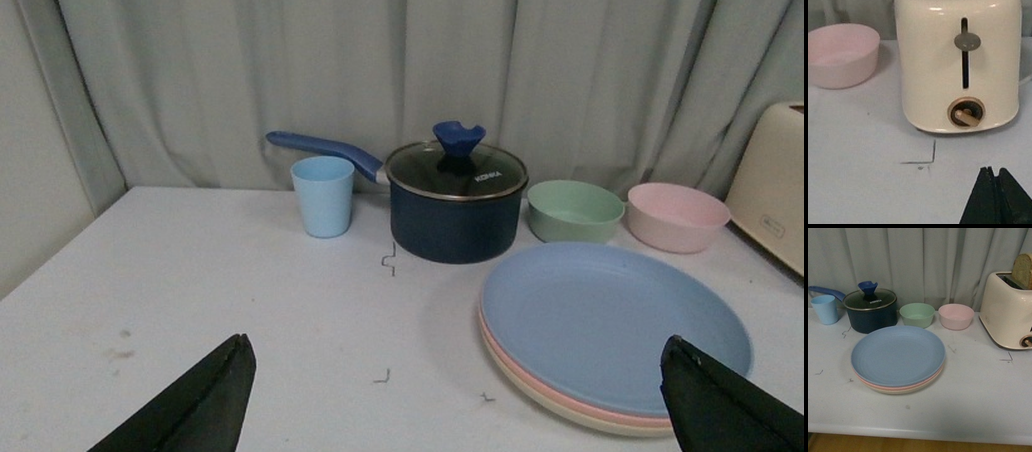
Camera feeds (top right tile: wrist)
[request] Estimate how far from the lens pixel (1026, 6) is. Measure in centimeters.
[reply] roughly 60.9 centimeters
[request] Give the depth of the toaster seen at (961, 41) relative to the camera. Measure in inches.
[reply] roughly 14.8 inches
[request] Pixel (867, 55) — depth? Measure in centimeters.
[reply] roughly 54.7 centimeters
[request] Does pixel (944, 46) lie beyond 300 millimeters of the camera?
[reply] yes
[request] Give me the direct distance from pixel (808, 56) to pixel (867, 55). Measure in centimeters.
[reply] roughly 10.0 centimeters
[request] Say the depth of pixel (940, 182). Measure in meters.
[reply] roughly 0.422 meters
